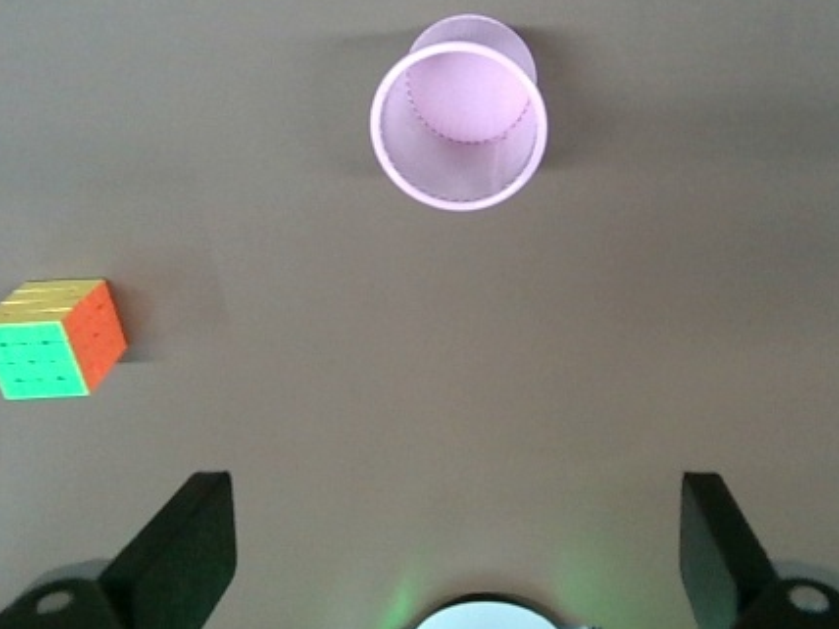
If the gripper moves right in the camera's view, relative to the small coloured cube at (53,338) is it heading away from it or toward it?
Answer: Away from it
In a copy of this image mirrored top-to-bottom, is the small coloured cube at (53,338) to the left or right of the pink cup?
Answer: Left
